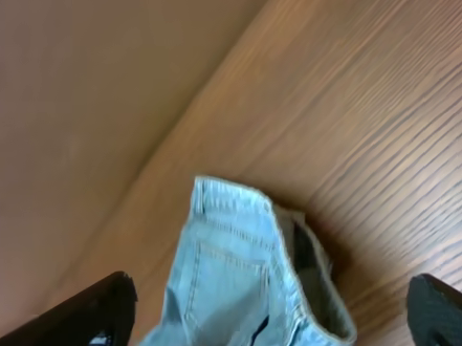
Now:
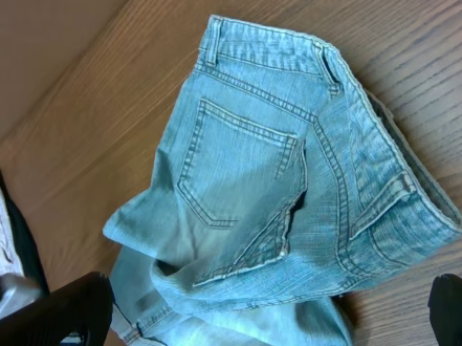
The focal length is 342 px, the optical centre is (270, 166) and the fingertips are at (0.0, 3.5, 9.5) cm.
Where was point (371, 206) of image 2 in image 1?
[290, 329]
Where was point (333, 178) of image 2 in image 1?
[281, 304]
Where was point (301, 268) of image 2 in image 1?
out of view
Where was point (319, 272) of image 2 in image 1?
out of view
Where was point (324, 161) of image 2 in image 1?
[278, 289]
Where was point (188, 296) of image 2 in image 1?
out of view
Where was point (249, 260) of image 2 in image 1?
out of view
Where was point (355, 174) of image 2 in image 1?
[285, 302]
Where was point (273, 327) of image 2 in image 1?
out of view
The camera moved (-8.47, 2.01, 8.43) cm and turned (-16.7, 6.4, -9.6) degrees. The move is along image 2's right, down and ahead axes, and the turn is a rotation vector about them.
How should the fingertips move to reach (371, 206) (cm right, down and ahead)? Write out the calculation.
Same point in image 1: (290, 329)
Lens distortion: small
Corrected for the turn = (290, 329) rotated by (16.7, -6.4, 9.6) degrees = (234, 217)
Disparity in x = 234 - 371 = -137 px
Pixels from centre = 234 - 270 = -36 px
Depth = (focal length × move right - pixels from centre × move ahead) / disparity = (342 × (-8.47) - (-36) × 8.43) / (-137) = (-2896.74 - (-303.48)) / (-137) = -2593.26 / (-137) = 18.9 cm
Right of the camera = (x - centre x) × depth / focal length = (371 - 270) × 18.9 / 342 = 5.6 cm
Down from the camera = (y - centre y) × depth / focal length = (206 - 166) × 18.9 / 342 = 2.2 cm
Offset = (right, down, depth) - fingertips = (5.6, 2.2, 18.9) - (0.0, 3.5, 9.5) = (5.6, -1.3, 9.4) cm
Between the fingers? no
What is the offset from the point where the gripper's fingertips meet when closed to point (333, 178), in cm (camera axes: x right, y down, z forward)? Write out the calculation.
Same point in image 1: (281, 304)
Lens distortion: small
Corrected for the turn = (281, 304) rotated by (16.7, -6.4, 9.6) degrees = (230, 195)
Disparity in x = 230 - 333 = -103 px
Pixels from centre = 230 - 270 = -40 px
Depth = (focal length × move right - pixels from centre × move ahead) / disparity = (342 × (-8.47) - (-40) × 8.43) / (-103) = (-2896.74 - (-337.2)) / (-103) = -2559.54 / (-103) = 24.8 cm
Right of the camera = (x - centre x) × depth / focal length = (333 - 270) × 24.8 / 342 = 4.6 cm
Down from the camera = (y - centre y) × depth / focal length = (178 - 166) × 24.8 / 342 = 0.9 cm
Offset = (right, down, depth) - fingertips = (4.6, 0.9, 24.8) - (0.0, 3.5, 9.5) = (4.6, -2.6, 15.3) cm
Between the fingers? no
